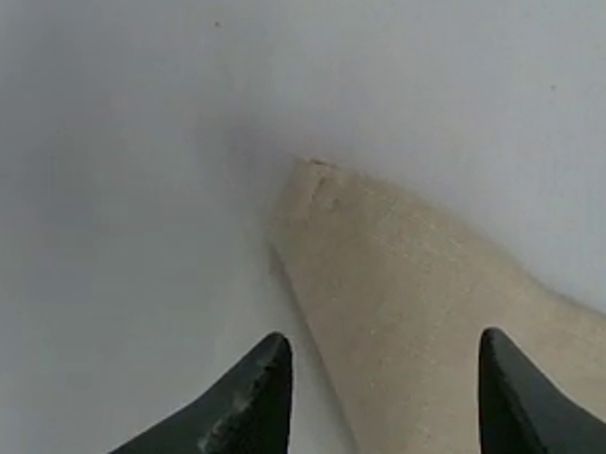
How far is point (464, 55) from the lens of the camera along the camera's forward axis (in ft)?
0.764

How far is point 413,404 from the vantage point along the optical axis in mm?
218

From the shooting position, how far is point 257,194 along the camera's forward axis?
0.672ft

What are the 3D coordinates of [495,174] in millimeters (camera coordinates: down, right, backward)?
(-15, 53, -235)

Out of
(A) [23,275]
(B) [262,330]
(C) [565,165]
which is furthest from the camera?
(C) [565,165]

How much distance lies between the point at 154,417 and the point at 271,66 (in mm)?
85

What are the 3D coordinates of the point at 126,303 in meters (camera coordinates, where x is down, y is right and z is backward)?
(0.017, -0.038, -0.191)

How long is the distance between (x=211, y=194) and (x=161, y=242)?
16 mm

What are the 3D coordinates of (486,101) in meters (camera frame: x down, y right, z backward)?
(-0.035, 0.051, -0.235)

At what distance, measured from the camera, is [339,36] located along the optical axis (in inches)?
8.54

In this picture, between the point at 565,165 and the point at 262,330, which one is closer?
the point at 262,330

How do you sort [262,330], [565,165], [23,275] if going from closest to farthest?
[23,275] < [262,330] < [565,165]

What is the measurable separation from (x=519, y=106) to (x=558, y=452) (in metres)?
0.166

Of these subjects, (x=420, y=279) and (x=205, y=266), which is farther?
(x=420, y=279)

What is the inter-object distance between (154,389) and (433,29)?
0.384ft

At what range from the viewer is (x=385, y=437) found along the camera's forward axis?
0.702 feet

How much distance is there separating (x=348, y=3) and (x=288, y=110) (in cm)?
3.3

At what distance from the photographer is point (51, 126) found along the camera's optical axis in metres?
0.186

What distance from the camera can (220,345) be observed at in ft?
0.653

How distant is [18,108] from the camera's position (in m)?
0.184

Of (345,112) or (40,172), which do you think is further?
(345,112)

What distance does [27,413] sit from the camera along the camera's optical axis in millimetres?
181

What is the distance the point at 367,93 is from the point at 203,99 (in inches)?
1.72
